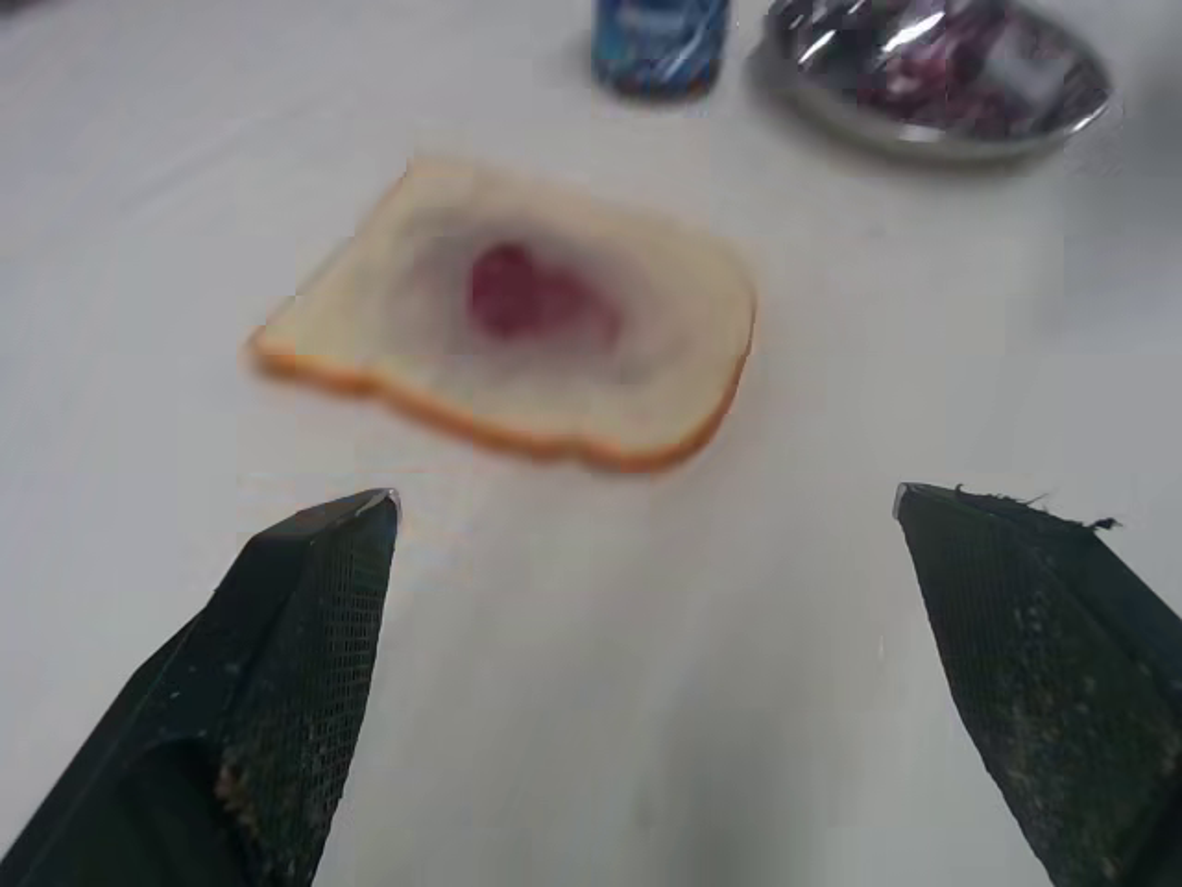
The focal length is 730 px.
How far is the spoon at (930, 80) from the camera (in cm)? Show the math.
Actual size ≈ 15.7 cm
Edge pixels: (767, 80), (1110, 80)
Size in the image = 1110 - 767 = 343 px
Distance = focal length * actual size / size in the image = 730 * 15.7 / 343 = 33.4 cm
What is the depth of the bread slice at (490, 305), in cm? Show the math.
Actual size ≈ 13.8 cm
Edge pixels: (332, 258), (737, 380)
Size in the image = sqrt((737 - 332)^2 + (380 - 258)^2) = 423 px
Distance = focal length * actual size / size in the image = 730 * 13.8 / 423 = 23.8 cm
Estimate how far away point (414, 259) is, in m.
0.241
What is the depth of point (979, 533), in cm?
8.3
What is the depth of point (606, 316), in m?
0.232
